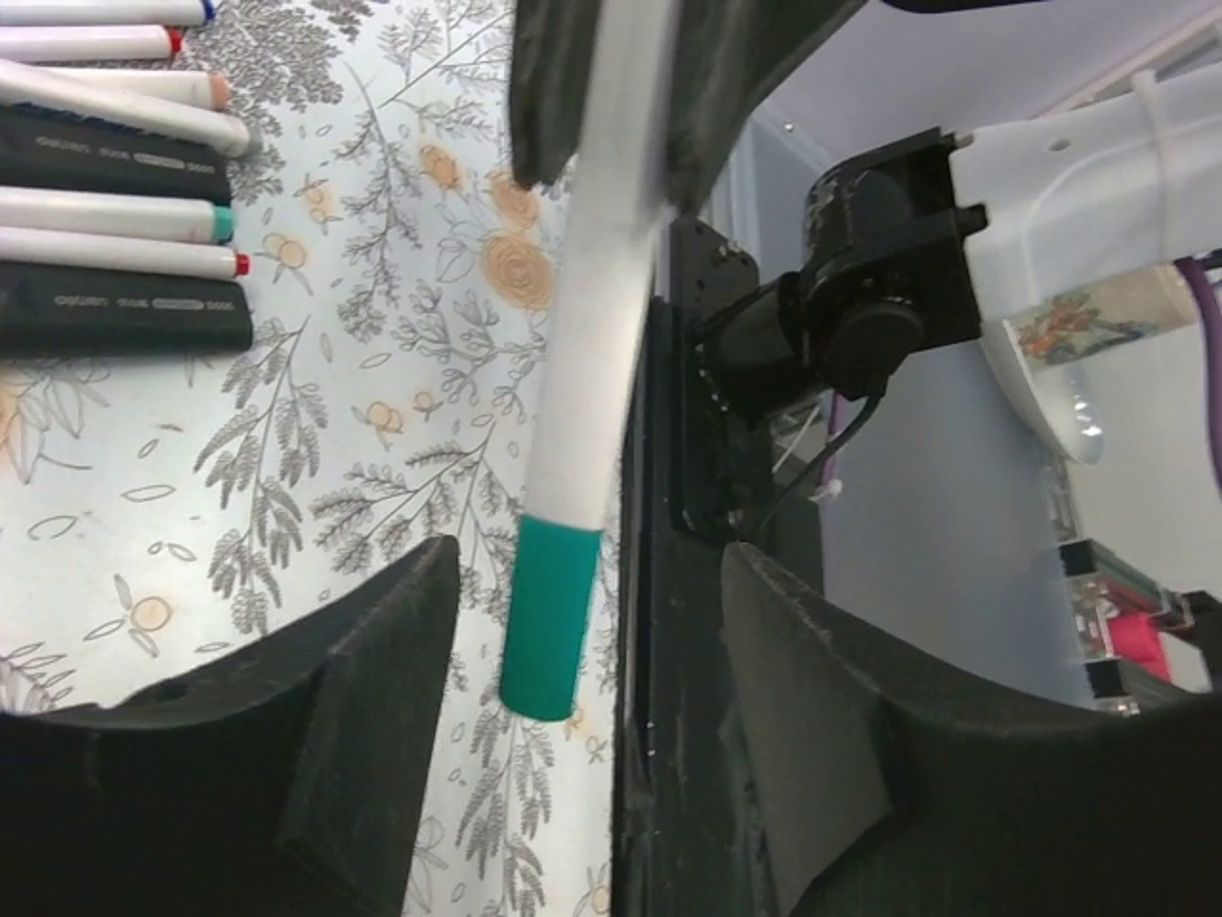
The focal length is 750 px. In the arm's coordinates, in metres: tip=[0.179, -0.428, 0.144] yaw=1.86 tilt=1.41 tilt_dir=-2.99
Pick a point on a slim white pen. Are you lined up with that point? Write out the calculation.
Slim white pen: at (86, 42)
Where the gripper would land if it went straight down: (343, 664)
Gap right in the image ≈ -0.122 m
Gap up in the image ≈ 0.175 m
Image right, in the arm's axes = (cos(yaw), sin(yaw)) = (cos(1.86), sin(1.86)) = (-0.285, 0.958)
Image up, in the arm's axes = (-sin(yaw), cos(yaw)) = (-0.958, -0.285)
Move = gap right × image right + gap up × image up = -0.122 × (-0.285, 0.958) + 0.175 × (-0.958, -0.285) = (-0.133, -0.167) m
New position = tip + move = (0.179, -0.428) + (-0.133, -0.167) = (0.046, -0.595) m
Distance to move = √((-0.133)² + (-0.167)²) = 0.213 m
Lined up (within 0.02 m)? 0.213 ≥ 0.02, so no
